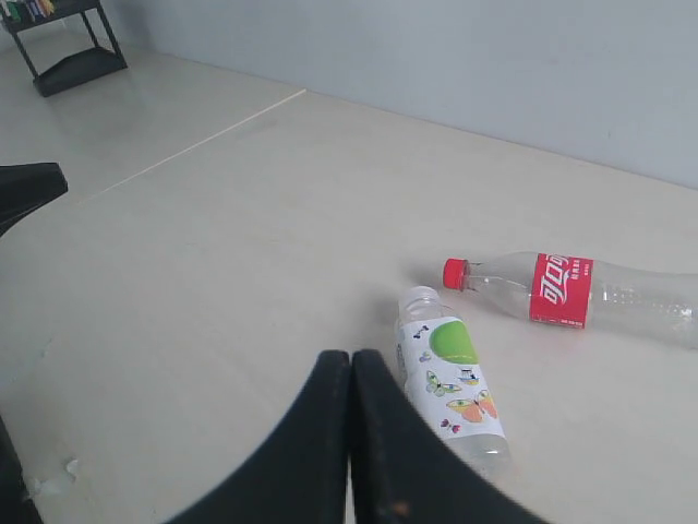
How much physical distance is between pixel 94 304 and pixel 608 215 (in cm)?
60.2

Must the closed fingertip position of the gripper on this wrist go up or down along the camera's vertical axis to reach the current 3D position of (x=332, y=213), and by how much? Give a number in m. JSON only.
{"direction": "up", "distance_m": 0.069}

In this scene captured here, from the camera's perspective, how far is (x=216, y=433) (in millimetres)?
467

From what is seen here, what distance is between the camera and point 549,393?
445 millimetres

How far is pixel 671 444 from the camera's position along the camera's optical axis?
1.299 ft

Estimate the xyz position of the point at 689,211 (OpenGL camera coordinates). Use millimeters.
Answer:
(378, 32, -598)

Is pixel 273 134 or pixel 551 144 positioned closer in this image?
pixel 551 144

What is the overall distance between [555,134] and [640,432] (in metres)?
0.429

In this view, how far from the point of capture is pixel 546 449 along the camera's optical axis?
1.338ft

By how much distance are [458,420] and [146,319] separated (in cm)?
38.1

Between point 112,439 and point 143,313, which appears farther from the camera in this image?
point 143,313

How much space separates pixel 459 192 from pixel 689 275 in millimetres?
296

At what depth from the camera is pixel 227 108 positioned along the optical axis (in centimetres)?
107.1

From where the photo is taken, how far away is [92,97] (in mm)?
1259

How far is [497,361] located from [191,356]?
298mm

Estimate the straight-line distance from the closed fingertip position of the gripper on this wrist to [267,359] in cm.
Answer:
41.9

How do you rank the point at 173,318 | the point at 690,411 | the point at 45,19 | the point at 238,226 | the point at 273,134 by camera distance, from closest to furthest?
the point at 690,411
the point at 173,318
the point at 238,226
the point at 273,134
the point at 45,19

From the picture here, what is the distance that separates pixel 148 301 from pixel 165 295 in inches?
0.75

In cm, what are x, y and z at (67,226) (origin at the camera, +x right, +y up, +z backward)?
(-41.1, 2.0, -79.6)

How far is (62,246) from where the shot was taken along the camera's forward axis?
2.470ft

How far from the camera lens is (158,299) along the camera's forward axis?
0.626m

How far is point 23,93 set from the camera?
1369 millimetres

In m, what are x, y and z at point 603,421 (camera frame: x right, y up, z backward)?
(0.198, -0.140, -0.418)

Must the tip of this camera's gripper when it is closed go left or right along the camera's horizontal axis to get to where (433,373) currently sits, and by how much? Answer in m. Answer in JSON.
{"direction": "right", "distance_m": 0.063}

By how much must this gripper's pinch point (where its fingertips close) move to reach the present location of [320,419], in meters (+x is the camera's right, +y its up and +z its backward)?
(-0.006, 0.005, 0.034)

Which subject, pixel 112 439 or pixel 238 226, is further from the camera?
pixel 238 226

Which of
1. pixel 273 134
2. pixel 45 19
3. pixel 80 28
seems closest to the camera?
pixel 273 134
